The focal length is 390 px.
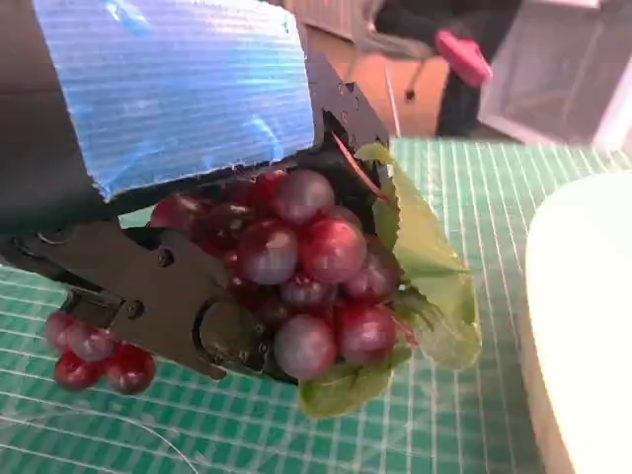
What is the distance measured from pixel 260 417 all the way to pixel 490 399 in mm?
106

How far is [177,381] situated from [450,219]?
213 millimetres

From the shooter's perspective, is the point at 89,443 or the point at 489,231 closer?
the point at 89,443

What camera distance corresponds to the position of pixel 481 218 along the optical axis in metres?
0.288

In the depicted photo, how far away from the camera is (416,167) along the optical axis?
0.348 metres

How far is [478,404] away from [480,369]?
0.019 meters

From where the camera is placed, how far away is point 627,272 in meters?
0.214

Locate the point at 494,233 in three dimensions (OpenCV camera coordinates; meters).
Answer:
(0.128, -0.004, 0.275)

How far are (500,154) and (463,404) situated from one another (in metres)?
0.266

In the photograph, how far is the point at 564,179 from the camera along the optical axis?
32.9 cm

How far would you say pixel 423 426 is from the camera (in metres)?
0.168

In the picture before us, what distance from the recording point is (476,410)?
0.173m

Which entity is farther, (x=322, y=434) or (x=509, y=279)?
(x=509, y=279)

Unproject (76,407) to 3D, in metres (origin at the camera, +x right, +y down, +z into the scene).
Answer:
(-0.111, 0.079, 0.179)

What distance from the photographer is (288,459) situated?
6.26 inches

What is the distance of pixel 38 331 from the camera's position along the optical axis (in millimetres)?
211

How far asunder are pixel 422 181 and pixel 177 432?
10.15 inches

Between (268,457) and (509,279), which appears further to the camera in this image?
(509,279)

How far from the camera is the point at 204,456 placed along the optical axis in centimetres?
16.2

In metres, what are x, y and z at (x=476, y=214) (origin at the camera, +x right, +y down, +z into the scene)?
(0.122, -0.019, 0.292)

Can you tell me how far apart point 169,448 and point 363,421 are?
0.279ft
